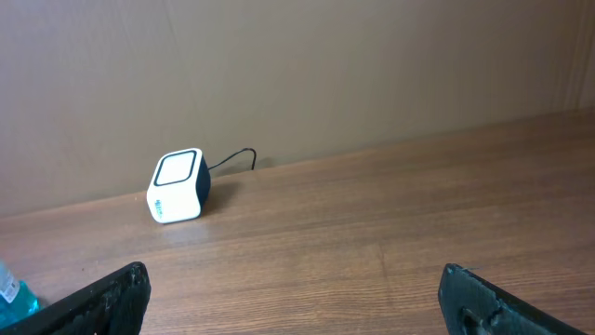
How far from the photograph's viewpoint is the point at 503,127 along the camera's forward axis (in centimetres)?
58.1

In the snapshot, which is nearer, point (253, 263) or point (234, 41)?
point (253, 263)

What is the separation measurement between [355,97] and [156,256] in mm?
449

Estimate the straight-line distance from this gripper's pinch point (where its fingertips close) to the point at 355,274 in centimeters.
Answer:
26.2

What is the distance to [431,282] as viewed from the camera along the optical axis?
30.2 cm

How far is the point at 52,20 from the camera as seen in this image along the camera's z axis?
0.552m

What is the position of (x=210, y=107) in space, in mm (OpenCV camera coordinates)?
(-172, -121, 616)

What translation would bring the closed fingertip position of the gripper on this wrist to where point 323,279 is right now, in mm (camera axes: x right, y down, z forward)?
(32, 91, 242)

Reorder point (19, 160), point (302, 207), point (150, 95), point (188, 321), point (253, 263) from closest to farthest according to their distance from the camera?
point (188, 321), point (253, 263), point (302, 207), point (150, 95), point (19, 160)

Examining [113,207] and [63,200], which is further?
[63,200]

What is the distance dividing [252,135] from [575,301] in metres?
0.537

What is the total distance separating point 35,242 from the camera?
1.879 feet

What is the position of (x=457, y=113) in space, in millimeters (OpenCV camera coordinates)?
(328, -106, 603)

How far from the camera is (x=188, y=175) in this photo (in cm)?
51.9

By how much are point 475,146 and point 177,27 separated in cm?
58.1

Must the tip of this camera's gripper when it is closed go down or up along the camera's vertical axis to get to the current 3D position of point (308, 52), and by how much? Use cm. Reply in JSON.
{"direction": "up", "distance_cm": 24.8}

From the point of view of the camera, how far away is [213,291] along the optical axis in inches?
14.00

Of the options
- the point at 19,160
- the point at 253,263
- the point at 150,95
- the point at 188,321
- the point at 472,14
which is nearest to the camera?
the point at 188,321

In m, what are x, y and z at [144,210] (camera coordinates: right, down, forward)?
(-0.294, 0.086, 0.589)

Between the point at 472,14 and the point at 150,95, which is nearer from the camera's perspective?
the point at 472,14

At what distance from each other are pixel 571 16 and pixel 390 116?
340mm

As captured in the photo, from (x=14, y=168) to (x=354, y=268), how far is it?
0.806 metres

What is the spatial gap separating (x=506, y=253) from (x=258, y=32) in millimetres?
502

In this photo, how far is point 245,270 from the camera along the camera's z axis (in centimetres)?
37.6

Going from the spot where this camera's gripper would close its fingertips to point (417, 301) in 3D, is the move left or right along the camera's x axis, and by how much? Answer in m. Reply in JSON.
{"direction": "right", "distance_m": 0.118}

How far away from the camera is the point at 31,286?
1.466ft

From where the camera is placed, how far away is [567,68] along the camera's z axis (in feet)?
1.828
